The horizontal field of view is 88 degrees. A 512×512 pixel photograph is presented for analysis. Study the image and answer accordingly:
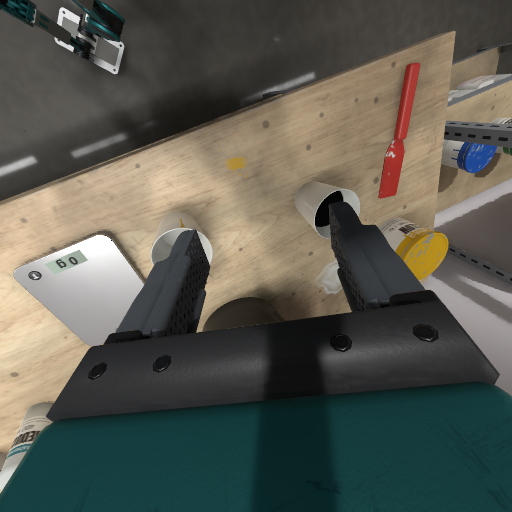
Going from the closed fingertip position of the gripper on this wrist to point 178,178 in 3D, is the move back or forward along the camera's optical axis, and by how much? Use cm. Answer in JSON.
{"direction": "forward", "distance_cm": 31.0}

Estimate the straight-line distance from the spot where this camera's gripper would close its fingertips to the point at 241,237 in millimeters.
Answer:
409

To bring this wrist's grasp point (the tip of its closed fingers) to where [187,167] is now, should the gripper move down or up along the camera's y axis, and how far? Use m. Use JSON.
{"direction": "up", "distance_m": 0.144}

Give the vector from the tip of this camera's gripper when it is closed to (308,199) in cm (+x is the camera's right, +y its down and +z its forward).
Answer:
(9.4, -9.6, 34.2)

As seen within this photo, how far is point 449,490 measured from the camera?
1.41 inches

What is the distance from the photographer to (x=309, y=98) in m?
0.47

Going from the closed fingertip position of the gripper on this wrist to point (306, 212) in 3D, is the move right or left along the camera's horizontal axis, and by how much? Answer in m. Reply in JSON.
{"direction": "right", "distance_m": 0.091}

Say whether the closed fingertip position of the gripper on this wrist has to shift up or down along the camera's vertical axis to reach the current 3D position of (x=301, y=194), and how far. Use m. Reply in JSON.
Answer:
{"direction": "up", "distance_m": 0.113}

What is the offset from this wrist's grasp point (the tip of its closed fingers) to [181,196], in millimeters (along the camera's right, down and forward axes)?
(-141, -98, 326)

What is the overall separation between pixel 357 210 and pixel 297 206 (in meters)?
0.12

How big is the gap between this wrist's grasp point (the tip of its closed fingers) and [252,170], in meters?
0.38

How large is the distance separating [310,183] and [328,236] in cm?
11.7

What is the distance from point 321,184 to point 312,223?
8.6cm

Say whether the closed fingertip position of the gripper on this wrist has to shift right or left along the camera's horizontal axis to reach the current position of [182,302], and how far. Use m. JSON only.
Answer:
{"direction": "left", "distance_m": 0.038}

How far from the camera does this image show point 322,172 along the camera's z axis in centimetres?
54.6

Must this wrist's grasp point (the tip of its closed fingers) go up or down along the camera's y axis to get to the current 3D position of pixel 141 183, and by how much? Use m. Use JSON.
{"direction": "up", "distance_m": 0.113}

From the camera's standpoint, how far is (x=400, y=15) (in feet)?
4.19

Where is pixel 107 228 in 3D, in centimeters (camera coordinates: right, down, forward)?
(-26.3, -4.9, 46.6)

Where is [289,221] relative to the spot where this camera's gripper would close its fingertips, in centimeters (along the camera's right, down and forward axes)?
(6.9, -6.5, 42.5)

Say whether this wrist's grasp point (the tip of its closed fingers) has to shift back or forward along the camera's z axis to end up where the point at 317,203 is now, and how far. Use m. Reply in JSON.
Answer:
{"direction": "forward", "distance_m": 0.309}
